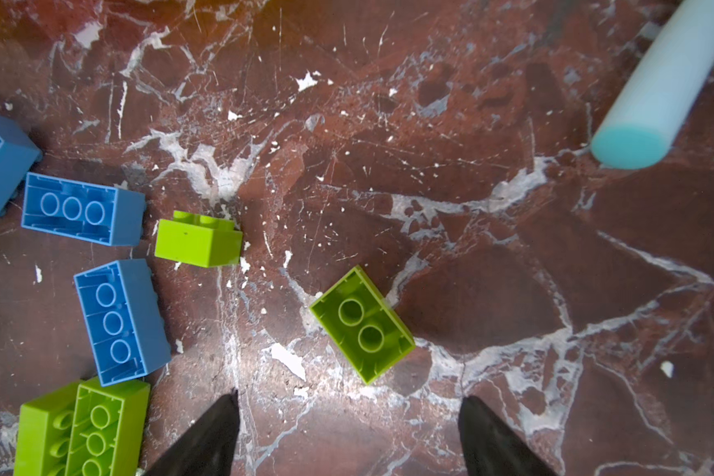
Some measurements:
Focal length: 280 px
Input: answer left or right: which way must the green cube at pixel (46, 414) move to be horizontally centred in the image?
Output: right
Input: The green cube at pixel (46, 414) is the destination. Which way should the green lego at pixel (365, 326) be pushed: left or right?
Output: left
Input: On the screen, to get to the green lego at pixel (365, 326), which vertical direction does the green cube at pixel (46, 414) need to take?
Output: up
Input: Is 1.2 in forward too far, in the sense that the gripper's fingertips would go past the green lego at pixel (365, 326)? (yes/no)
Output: no
